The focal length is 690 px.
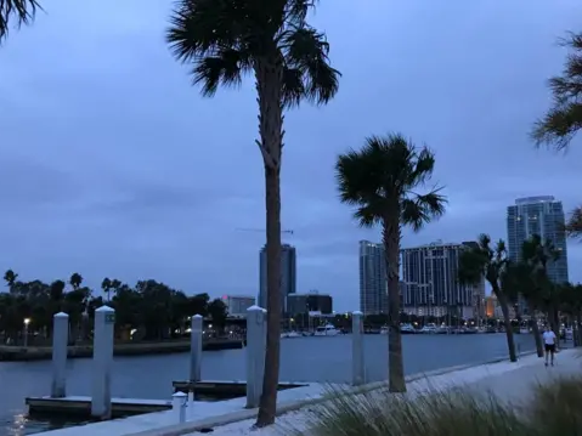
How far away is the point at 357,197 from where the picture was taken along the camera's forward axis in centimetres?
1695

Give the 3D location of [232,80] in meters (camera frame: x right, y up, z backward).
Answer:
(-1.00, 2.36, -11.86)

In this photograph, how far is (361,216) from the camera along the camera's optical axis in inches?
684

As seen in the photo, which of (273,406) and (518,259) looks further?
(518,259)

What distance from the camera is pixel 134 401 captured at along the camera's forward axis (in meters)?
19.5

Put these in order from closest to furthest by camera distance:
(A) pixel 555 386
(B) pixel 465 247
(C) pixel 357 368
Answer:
(A) pixel 555 386, (C) pixel 357 368, (B) pixel 465 247

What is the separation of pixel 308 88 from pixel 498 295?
21679 mm

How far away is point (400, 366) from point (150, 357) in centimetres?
6347

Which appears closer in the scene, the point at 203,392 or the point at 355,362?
the point at 355,362

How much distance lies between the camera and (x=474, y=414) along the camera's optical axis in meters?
4.29

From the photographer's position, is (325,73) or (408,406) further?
(325,73)

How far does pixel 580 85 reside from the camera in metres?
8.92

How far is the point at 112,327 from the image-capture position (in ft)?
61.0

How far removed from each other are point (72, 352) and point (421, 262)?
39020 millimetres

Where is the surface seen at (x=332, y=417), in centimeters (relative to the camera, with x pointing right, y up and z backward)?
(30, -143, -493)

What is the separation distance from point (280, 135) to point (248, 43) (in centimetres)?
155

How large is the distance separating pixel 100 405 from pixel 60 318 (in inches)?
172

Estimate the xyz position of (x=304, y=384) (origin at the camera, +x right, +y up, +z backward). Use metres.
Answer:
(0.43, -5.25, -21.64)

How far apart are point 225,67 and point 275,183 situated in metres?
2.21

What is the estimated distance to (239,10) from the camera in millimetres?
10419

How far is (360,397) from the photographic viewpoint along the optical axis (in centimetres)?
516

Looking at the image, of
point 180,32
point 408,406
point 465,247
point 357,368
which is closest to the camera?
point 408,406

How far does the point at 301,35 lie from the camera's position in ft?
35.1
